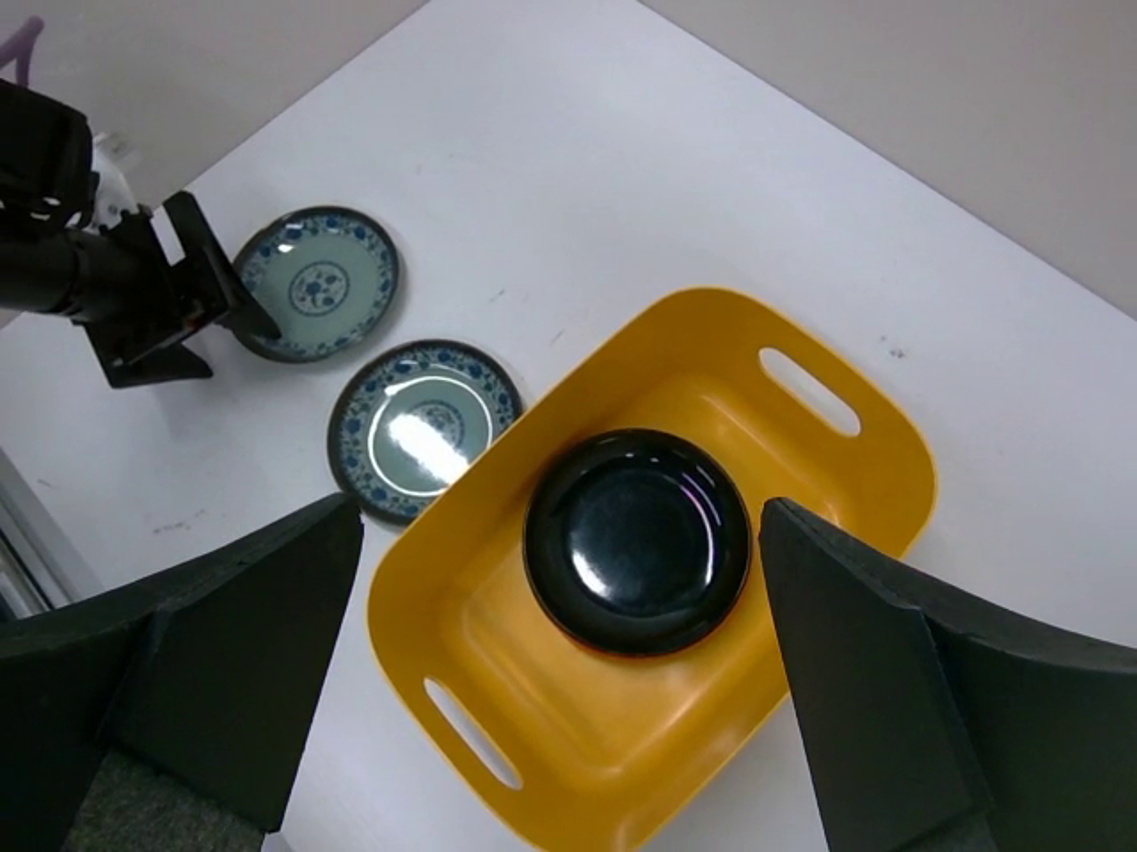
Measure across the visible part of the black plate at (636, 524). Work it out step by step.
Real span: about 14.6 cm
Opposite edges: (637, 430), (637, 654)
Apparent span = 654 - 430 = 224 px
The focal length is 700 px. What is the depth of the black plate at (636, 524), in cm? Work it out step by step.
Depth = focal length * real span / apparent span = 700 * 14.6 / 224 = 45.6 cm
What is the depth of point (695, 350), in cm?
49.3
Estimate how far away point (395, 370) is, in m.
0.55
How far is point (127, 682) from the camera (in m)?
0.07
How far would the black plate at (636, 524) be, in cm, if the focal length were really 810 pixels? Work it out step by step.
Depth = focal length * real span / apparent span = 810 * 14.6 / 224 = 52.8 cm
